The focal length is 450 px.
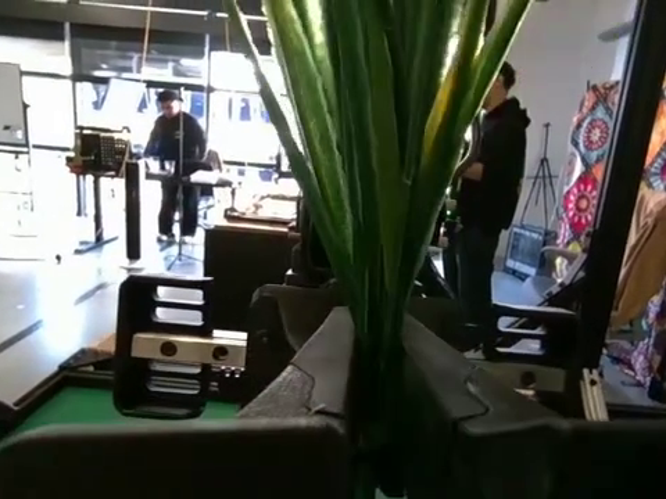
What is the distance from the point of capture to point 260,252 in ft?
5.910

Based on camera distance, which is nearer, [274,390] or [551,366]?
[274,390]

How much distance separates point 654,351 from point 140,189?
3769mm

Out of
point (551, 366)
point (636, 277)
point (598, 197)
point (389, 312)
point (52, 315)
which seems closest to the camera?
point (389, 312)

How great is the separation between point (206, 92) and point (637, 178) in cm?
398.5

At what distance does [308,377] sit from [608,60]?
4.278 metres

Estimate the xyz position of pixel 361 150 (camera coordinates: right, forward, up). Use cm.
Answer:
(0.5, 8.2, 1.8)

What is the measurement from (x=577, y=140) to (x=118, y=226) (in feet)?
12.384

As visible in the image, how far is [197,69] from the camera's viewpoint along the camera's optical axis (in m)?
4.036

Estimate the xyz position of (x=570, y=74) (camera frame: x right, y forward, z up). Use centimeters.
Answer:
(186.2, 352.6, 137.4)

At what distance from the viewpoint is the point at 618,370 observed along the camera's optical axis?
2.605 metres

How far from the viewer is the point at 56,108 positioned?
12.699 feet

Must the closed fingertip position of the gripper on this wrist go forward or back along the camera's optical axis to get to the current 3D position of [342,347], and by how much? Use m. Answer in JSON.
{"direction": "back", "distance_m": 0.028}

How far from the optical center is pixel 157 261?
3.801 m

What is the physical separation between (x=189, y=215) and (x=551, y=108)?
10.171 feet

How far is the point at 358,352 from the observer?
3.25 inches

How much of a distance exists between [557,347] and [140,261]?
4.032 m

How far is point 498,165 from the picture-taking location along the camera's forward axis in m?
2.312

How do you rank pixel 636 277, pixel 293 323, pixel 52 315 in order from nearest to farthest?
pixel 293 323, pixel 636 277, pixel 52 315

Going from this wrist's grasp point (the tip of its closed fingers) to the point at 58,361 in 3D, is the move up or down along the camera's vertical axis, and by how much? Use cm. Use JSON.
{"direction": "down", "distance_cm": 56.0}

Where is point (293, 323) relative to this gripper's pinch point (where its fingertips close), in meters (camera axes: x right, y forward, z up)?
(-0.024, 0.054, -0.007)

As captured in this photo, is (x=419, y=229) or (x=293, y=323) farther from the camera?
(x=293, y=323)

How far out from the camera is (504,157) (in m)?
2.306

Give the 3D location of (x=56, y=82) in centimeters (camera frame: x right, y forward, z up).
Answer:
(-239.5, 384.2, 144.4)

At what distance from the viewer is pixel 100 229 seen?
4017 mm

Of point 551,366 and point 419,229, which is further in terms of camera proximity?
point 551,366

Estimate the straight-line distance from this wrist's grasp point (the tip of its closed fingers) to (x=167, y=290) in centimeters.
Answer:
12.0
